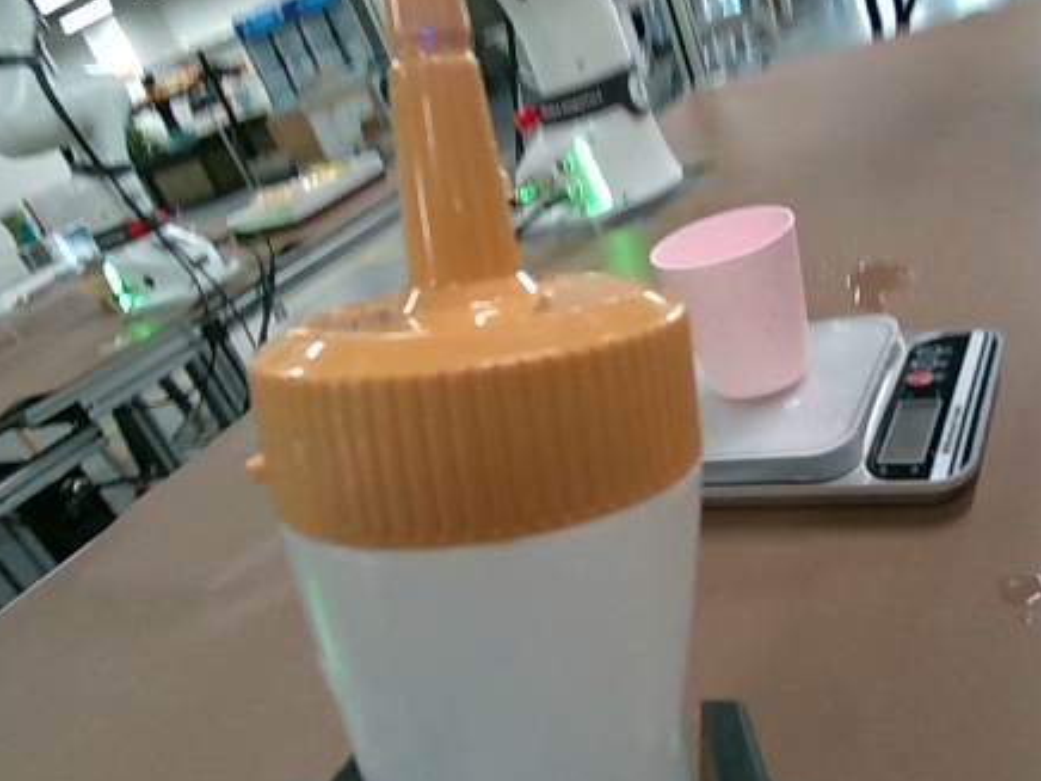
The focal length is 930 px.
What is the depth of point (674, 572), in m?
0.105
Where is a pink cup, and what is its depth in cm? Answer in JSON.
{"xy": [736, 275], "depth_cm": 44.2}
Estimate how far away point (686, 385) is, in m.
0.102
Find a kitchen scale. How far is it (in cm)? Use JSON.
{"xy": [884, 421], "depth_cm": 45.6}
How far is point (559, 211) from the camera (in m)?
1.100
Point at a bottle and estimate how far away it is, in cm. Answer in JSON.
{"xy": [481, 443], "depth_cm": 9.0}
